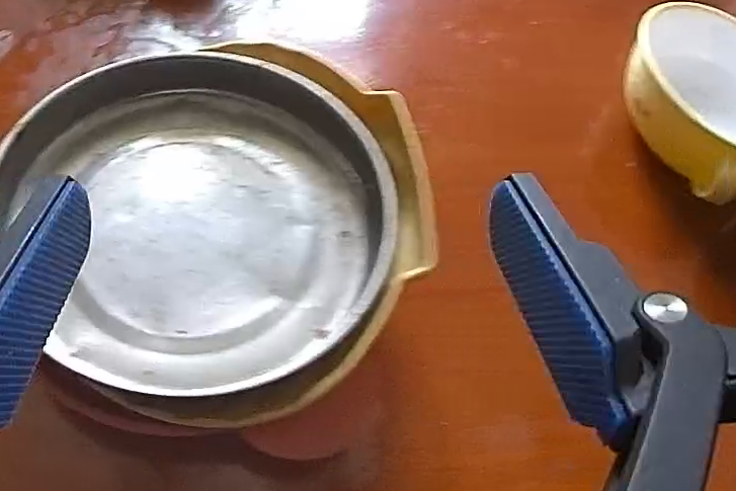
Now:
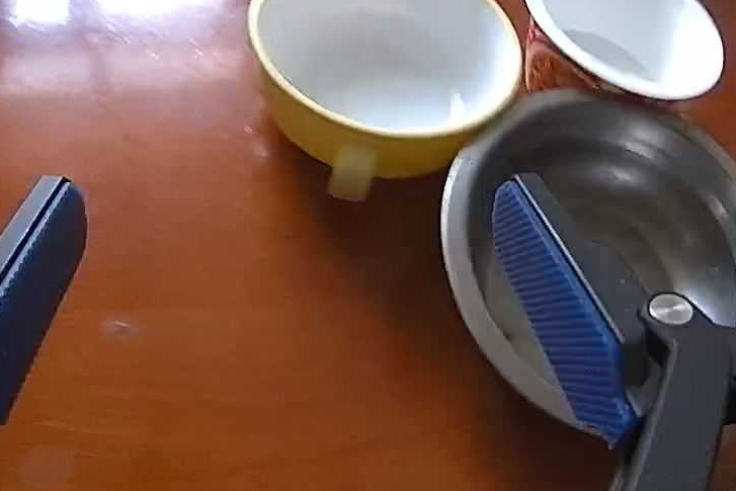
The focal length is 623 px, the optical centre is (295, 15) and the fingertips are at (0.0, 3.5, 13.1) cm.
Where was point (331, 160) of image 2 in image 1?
[706, 169]
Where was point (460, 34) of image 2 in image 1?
out of view
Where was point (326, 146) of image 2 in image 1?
[707, 158]
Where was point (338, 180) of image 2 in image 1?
[716, 186]
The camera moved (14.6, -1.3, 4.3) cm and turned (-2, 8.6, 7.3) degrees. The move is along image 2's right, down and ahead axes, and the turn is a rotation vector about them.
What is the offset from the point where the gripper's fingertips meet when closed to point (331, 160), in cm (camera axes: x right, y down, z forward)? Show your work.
In image 1: (706, 169)
Lens distortion: too large to triangulate
Estimated depth ≈ 22.6 cm
Right of the camera ≈ 1.4 cm
Down from the camera ≈ 5.4 cm
Offset = (right, down, depth) - fingertips = (1.4, 5.4, 22.6) - (0.0, 3.5, 13.1) = (1.4, 1.9, 9.5) cm
Is that point where the fingertips would close? no
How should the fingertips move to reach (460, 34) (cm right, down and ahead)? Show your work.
In image 1: out of view, so can't triangulate
Estimated depth ≈ 27.9 cm
Right of the camera ≈ 7.6 cm
Down from the camera ≈ 0.9 cm
Offset = (right, down, depth) - fingertips = (7.6, 0.9, 27.9) - (0.0, 3.5, 13.1) = (7.6, -2.6, 14.8) cm
Is that point where the fingertips would close? no
